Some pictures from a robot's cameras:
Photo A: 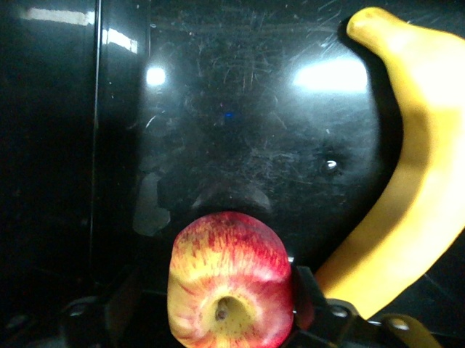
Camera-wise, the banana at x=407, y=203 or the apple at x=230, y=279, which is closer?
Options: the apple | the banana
the apple
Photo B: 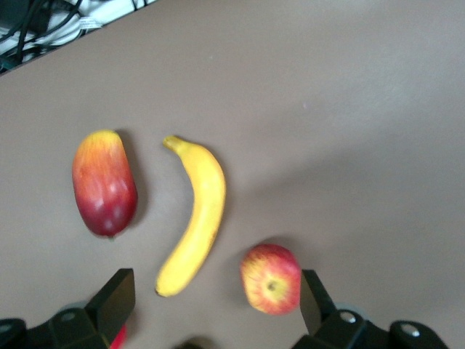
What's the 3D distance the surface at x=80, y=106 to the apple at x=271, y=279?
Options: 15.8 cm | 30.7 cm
30.7 cm
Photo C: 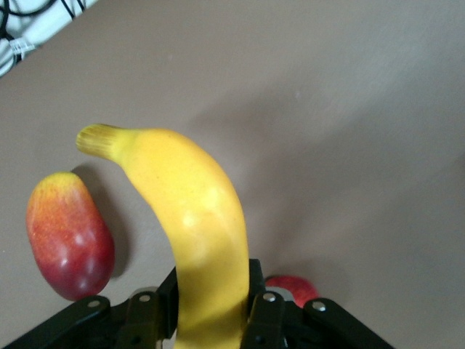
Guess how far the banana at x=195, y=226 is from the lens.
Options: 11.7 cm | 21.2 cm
11.7 cm
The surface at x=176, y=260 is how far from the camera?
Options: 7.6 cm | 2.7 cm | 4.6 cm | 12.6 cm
12.6 cm
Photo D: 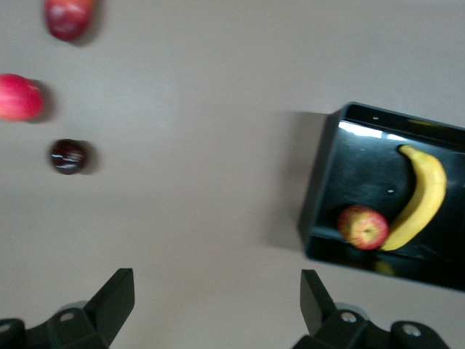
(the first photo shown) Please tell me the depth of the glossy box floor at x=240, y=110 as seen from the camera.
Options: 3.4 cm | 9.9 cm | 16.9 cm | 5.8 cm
16.9 cm
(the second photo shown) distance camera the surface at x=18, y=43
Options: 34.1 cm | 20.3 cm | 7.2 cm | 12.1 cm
34.1 cm
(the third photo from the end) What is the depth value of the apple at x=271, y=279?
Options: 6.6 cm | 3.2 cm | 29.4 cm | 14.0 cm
29.4 cm
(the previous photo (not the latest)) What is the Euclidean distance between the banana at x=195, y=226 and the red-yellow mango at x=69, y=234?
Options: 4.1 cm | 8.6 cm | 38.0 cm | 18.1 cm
18.1 cm
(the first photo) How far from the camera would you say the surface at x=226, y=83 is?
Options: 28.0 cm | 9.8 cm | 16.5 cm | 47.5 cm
16.5 cm
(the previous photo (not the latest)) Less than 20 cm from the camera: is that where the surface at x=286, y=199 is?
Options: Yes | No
No
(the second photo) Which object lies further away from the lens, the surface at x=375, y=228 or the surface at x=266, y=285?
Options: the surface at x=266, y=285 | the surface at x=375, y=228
the surface at x=375, y=228
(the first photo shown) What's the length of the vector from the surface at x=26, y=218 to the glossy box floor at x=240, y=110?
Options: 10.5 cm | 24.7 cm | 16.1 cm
16.1 cm
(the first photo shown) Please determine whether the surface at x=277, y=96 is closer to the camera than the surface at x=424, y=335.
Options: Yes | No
No
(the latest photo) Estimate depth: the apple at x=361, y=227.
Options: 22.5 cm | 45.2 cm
45.2 cm
